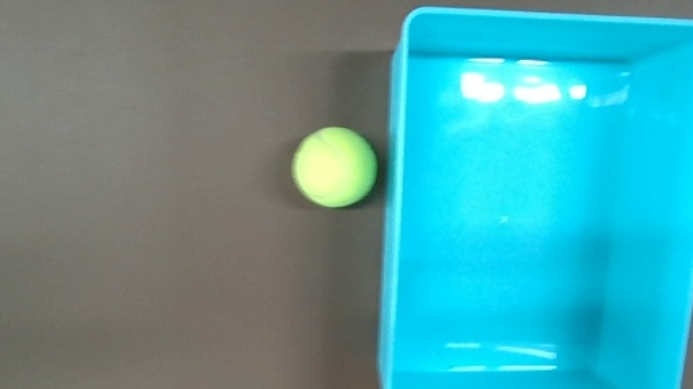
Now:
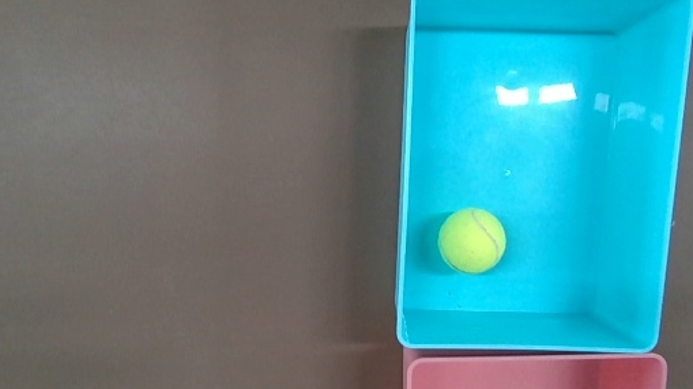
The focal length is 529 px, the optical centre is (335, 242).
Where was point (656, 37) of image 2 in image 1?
[681, 73]
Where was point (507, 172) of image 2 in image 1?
[504, 217]
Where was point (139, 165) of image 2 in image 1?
[77, 212]
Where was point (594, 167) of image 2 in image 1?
[600, 212]
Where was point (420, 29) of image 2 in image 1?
[410, 57]
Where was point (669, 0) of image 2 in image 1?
out of view
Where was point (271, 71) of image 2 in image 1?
[233, 101]
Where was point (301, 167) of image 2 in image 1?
[270, 214]
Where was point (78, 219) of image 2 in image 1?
[5, 275]
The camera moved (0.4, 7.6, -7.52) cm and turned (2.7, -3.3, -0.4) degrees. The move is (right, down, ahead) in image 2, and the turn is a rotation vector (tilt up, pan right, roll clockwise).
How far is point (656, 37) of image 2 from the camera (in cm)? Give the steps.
Match in image 1: (681, 73)
Lens distortion: small
Corrected for the turn = (681, 73) rotated by (-2.7, 3.3, 0.4) degrees = (722, 96)
Shift in x = 722 - 656 = 66 px
Pixels from centre = 722 - 335 = 387 px
Depth = (focal length * move right - pixels from centre * move ahead) / shift = (529 * 0.4 - 387 * (-7.52)) / 66 = (211.6 - (-2910.24)) / 66 = 3121.84 / 66 = 47.3 cm
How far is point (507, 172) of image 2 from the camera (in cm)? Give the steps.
Match in image 1: (504, 217)
Lens distortion: small
Corrected for the turn = (504, 217) rotated by (-2.7, 3.3, 0.4) degrees = (538, 243)
Shift in y = 243 - 172 = 71 px
Pixels from centre = 243 - 242 = 1 px
Depth = (focal length * move down - pixels from centre * move ahead) / shift = (529 * 7.6 - 1 * (-7.52)) / 71 = (4020.4 - (-7.52)) / 71 = 4027.92 / 71 = 56.7 cm
